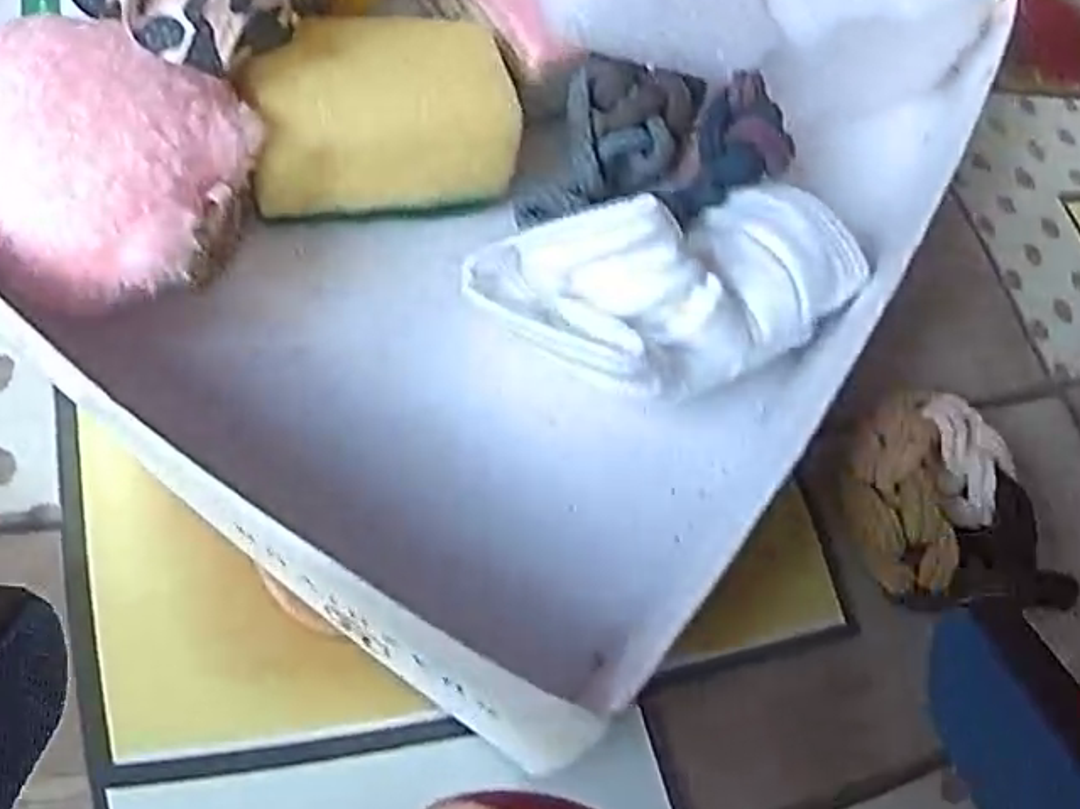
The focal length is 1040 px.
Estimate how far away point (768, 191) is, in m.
0.234
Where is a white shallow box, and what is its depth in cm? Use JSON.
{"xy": [915, 217], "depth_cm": 23.4}
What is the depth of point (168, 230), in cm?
18.6
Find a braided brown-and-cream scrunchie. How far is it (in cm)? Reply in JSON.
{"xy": [933, 500], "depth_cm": 20.8}
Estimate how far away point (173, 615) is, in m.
0.178
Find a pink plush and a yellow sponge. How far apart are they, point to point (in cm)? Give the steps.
Pink plush: at (70, 181), depth ≈ 18.0 cm
Yellow sponge: at (381, 112), depth ≈ 21.8 cm
Difference across the image ≈ 5.7 cm
Depth difference = 21.8 − 18.0 = 3.8 cm
Distance = √(difference across the image² + depth difference²) = √(5.7² + 3.8²) = 6.9 cm
